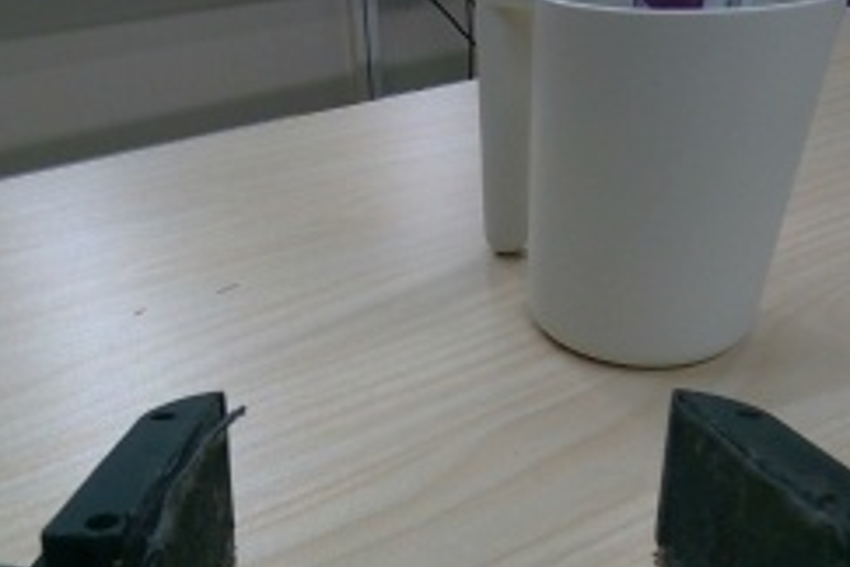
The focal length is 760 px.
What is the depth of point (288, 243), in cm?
31.1
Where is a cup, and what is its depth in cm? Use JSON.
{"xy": [673, 92], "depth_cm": 17.1}
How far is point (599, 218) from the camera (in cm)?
19.9
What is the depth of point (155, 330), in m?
0.26
